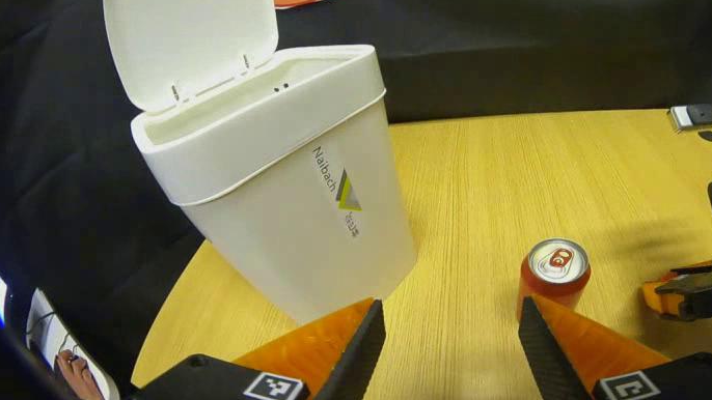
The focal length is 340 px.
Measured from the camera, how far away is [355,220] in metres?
0.28

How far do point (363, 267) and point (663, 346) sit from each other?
1.033 feet

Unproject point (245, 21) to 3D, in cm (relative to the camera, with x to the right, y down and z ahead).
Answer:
(-13.8, -20.8, 30.1)

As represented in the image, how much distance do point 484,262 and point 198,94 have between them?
1.248ft

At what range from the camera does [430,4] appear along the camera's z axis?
448mm

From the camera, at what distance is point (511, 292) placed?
31.7 cm

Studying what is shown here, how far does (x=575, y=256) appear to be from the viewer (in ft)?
0.69

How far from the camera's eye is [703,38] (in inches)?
11.28

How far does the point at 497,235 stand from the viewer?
0.39 meters

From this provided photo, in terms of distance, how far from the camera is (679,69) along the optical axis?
36.6 cm

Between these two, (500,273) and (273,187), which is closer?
(273,187)

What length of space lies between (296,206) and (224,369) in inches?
6.24

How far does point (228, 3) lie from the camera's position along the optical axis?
0.909 feet

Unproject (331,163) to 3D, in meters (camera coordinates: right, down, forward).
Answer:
(-0.018, -0.030, 0.242)

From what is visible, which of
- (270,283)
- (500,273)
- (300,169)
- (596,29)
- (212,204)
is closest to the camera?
(212,204)

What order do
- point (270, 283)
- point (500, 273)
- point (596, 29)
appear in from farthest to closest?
point (596, 29) > point (500, 273) > point (270, 283)

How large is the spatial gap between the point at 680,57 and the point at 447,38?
1.572 feet

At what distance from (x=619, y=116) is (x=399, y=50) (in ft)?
1.53

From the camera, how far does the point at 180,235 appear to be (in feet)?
2.54

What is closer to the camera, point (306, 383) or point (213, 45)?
point (306, 383)

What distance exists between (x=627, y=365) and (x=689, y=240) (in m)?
0.36

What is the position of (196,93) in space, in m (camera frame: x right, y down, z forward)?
(-0.174, -0.114, 0.302)

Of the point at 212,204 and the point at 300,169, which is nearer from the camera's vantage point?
the point at 212,204
